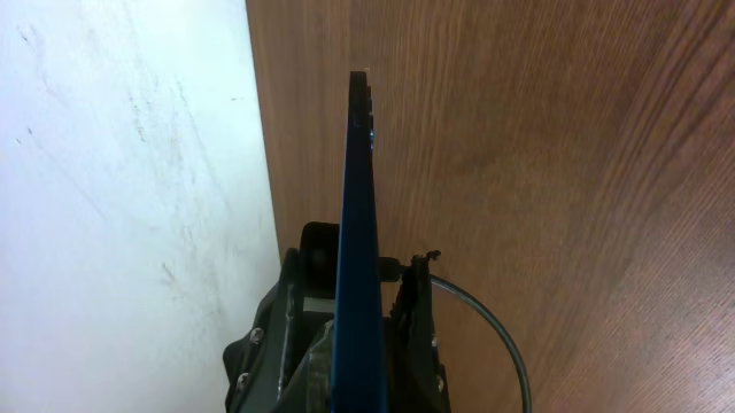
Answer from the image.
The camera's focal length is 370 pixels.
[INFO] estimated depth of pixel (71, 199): 349 mm
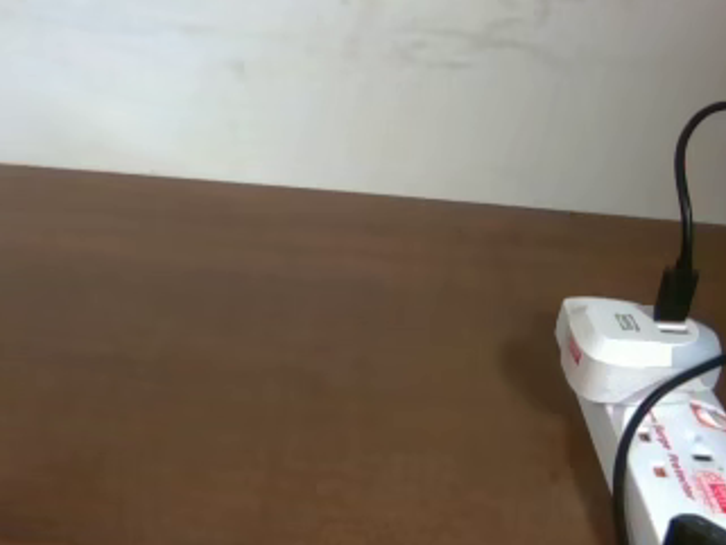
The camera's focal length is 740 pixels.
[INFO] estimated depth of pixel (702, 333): 367 mm
